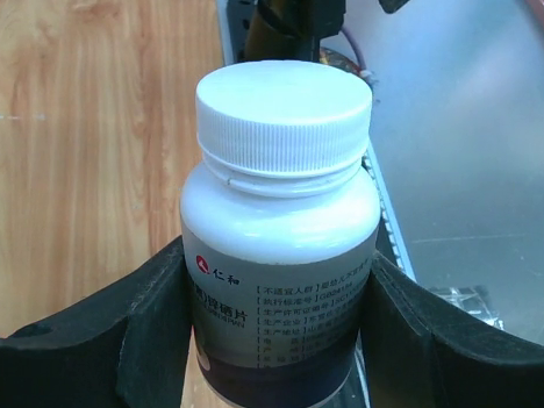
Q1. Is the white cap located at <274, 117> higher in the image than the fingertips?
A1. yes

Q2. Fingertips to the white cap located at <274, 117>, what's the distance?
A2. 7.2cm

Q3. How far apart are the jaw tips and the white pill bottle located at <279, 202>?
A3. 5.7cm

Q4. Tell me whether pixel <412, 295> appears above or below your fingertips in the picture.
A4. below

